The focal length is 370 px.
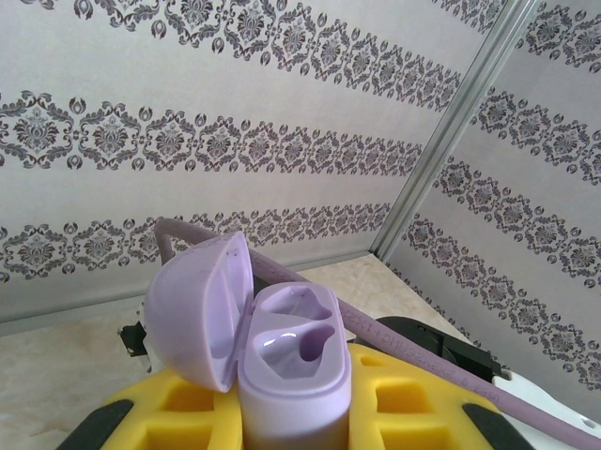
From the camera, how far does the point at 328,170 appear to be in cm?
58.2

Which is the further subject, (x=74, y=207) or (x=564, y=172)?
(x=564, y=172)

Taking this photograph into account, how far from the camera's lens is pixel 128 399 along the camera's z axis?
0.223 ft

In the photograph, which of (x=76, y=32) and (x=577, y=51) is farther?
(x=577, y=51)

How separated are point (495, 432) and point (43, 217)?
41.6 centimetres

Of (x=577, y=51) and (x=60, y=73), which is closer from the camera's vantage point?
(x=60, y=73)

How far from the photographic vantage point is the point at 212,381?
0.06 meters

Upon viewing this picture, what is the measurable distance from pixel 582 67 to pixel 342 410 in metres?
0.69

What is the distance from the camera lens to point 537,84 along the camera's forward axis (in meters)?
0.59

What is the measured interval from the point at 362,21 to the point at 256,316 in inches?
18.40

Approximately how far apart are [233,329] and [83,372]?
370 mm

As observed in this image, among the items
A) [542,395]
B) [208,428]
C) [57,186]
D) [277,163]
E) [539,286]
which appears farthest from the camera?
[539,286]

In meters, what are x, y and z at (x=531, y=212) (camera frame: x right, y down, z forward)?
(0.397, -0.026, 0.611)

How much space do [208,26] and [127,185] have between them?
0.18 meters

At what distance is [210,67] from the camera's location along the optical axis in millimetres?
374

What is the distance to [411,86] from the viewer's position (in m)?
0.58

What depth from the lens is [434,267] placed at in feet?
2.46

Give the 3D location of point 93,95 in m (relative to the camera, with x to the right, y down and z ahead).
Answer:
(-0.178, -0.118, 0.325)

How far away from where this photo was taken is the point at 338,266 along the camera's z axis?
68.9 cm

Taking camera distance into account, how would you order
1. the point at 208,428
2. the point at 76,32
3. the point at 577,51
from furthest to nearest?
the point at 577,51 > the point at 76,32 > the point at 208,428

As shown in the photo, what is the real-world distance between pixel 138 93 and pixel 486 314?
66.8 centimetres

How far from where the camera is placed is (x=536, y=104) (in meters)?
0.59

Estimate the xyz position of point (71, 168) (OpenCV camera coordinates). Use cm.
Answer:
(-21.3, -5.7, 35.1)
